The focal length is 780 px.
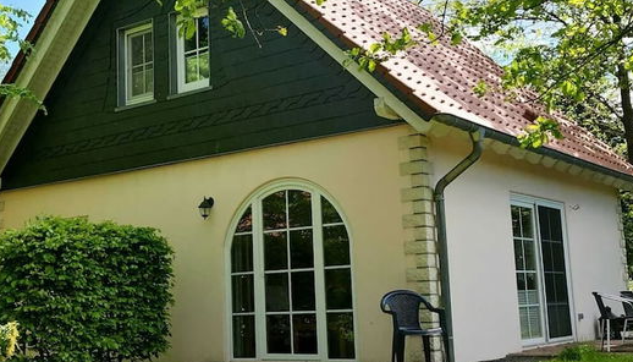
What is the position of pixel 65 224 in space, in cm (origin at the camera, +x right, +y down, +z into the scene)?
(-281, 49, 867)

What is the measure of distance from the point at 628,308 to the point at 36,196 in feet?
30.1

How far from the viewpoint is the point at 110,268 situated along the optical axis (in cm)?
887

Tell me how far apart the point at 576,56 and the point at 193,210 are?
5.23 metres

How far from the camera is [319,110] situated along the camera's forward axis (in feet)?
30.2

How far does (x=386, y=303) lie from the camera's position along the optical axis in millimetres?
7894

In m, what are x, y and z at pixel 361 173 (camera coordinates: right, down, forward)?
(0.50, -0.09, 8.85)

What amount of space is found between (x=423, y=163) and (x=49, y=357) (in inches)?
178

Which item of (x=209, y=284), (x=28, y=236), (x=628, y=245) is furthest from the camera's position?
(x=628, y=245)

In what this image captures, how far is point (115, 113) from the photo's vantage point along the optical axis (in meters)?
11.2

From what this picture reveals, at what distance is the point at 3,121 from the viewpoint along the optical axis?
38.7 feet

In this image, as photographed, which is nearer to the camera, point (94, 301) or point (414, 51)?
point (94, 301)

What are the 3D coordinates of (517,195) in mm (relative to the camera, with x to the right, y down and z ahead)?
(2626, 182, 10381)

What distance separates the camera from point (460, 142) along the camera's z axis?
9.30 m

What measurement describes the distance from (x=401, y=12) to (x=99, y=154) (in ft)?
16.8

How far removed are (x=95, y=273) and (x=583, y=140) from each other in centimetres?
803

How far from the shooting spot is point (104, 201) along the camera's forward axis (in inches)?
448

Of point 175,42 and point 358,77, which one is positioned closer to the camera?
point 358,77

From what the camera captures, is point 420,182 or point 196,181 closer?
point 420,182

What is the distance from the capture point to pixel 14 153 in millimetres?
12445

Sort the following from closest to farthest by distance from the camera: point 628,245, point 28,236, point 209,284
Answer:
1. point 28,236
2. point 209,284
3. point 628,245

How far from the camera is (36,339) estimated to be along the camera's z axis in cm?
829

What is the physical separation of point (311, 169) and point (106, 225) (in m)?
2.48
